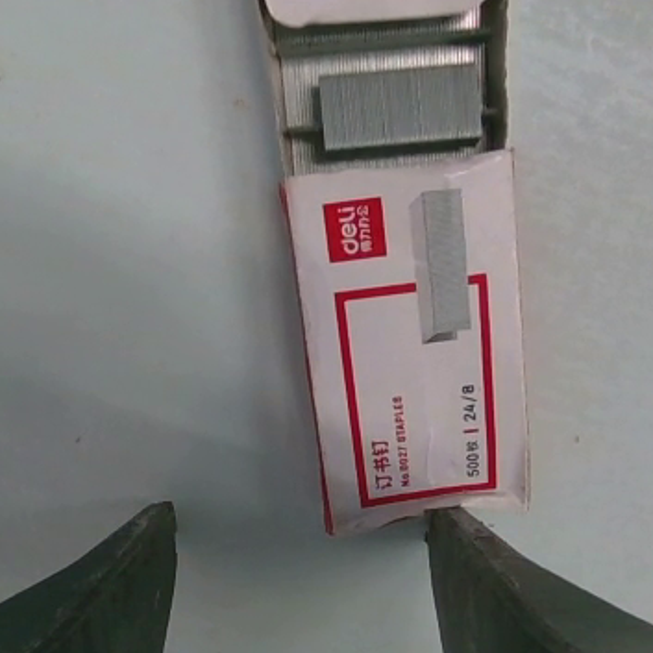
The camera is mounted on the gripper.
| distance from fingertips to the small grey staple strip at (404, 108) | 76 millimeters |
